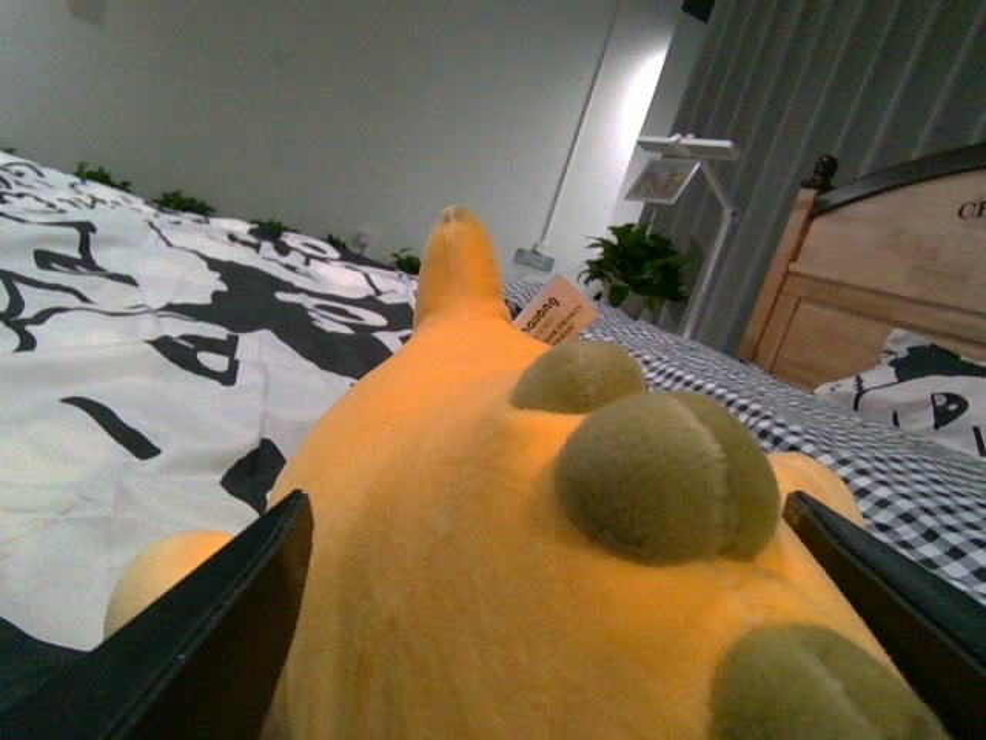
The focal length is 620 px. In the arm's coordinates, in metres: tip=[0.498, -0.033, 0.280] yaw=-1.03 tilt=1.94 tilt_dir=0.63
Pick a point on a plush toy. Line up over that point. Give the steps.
Plush toy: pixel (464, 524)
Where the gripper would land: (541, 513)
Gap right in the image ≈ -0.012 m
Gap up in the image ≈ -0.018 m
Image right, in the arm's axes = (cos(yaw), sin(yaw)) = (cos(-1.03), sin(-1.03)) = (0.515, -0.857)
Image up, in the arm's axes = (-sin(yaw), cos(yaw)) = (0.857, 0.515)
Move = gap right × image right + gap up × image up = -0.012 × (0.515, -0.857) + (-0.018) × (0.857, 0.515) = (-0.022, 0.001) m
Goal = tip + move = (0.498, -0.033) + (-0.022, 0.001) = (0.476, -0.032) m
Distance to move = √((-0.022)² + 0.001²) = 0.022 m
Lined up to begin with (within 0.02 m)? 0.022 ≥ 0.02, so no
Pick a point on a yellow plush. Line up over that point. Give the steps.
Yellow plush: pixel (432, 464)
Where the gripper would land: (541, 513)
Gap right in the image ≈ -0.019 m
Gap up in the image ≈ -0.004 m
Image right, in the arm's axes = (cos(yaw), sin(yaw)) = (cos(-1.03), sin(-1.03)) = (0.515, -0.857)
Image up, in the arm's axes = (-sin(yaw), cos(yaw)) = (0.857, 0.515)
Move = gap right × image right + gap up × image up = -0.019 × (0.515, -0.857) + (-0.004) × (0.857, 0.515) = (-0.013, 0.014) m
Goal = tip + move = (0.498, -0.033) + (-0.013, 0.014) = (0.485, -0.019) m
Distance to move = √((-0.013)² + 0.014²) = 0.019 m
Lined up to begin with (within 0.02 m)? 0.019 < 0.02, so yes
